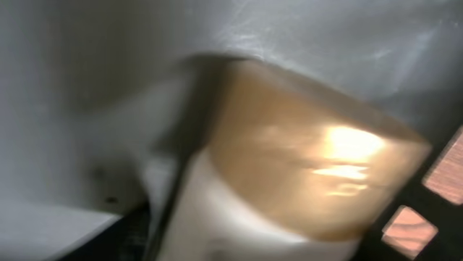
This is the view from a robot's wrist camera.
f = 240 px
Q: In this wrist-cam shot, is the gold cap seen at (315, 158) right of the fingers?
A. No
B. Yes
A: B. Yes
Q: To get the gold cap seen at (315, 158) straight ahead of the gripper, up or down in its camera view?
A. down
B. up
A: B. up
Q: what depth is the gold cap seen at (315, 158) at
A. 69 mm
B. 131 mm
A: A. 69 mm
